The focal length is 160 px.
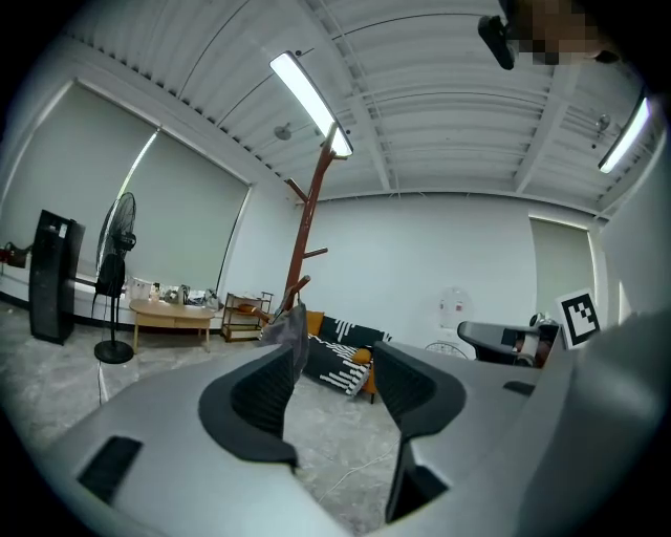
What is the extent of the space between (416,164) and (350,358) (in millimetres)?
2502

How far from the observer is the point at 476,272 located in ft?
5.16

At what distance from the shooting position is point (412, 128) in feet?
4.22

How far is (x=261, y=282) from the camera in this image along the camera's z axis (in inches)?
104.33

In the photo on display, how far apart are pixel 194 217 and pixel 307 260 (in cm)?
189.3

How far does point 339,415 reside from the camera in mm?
1035

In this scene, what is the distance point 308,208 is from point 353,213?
2.26 m

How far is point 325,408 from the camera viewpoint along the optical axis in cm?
110.8

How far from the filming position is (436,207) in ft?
6.46

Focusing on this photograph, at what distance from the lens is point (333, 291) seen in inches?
94.65

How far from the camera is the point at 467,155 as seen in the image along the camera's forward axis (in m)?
1.34

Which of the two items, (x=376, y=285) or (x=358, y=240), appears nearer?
(x=376, y=285)

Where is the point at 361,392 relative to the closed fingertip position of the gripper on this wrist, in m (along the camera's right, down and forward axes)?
(0.264, 1.297, 1.338)

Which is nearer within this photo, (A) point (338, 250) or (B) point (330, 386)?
(B) point (330, 386)

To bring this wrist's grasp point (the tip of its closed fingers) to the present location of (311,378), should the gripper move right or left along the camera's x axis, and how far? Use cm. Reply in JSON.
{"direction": "left", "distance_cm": 28.5}

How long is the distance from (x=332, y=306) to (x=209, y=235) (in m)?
2.15

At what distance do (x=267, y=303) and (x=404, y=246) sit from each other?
93.71 inches

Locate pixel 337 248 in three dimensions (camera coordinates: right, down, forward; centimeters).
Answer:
(1.7, -33.2, 255.4)

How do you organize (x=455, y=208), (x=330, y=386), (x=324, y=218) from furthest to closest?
(x=324, y=218) > (x=455, y=208) > (x=330, y=386)

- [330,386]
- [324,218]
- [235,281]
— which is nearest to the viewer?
[330,386]

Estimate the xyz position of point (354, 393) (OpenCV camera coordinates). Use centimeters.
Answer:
(17.6, 117.2, 124.7)

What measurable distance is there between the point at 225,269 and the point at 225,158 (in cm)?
167.8

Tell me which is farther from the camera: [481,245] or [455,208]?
[455,208]

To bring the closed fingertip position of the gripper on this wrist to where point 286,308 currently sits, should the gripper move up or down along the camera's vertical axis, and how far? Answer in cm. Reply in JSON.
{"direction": "down", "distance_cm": 5.5}

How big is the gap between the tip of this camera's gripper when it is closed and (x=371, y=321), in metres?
2.10

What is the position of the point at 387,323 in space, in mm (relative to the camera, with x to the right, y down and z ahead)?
(667, 718, 1943)

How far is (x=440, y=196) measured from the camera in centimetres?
196.4
